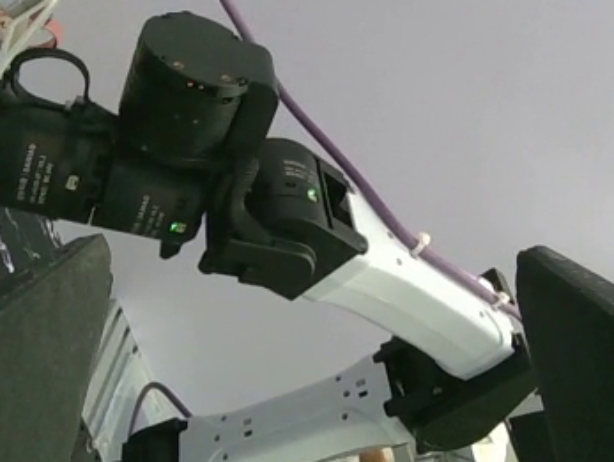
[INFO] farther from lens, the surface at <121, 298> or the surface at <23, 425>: The surface at <121, 298>.
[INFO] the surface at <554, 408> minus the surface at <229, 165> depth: -22.3 cm.
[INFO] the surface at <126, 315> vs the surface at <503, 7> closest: The surface at <503, 7>.
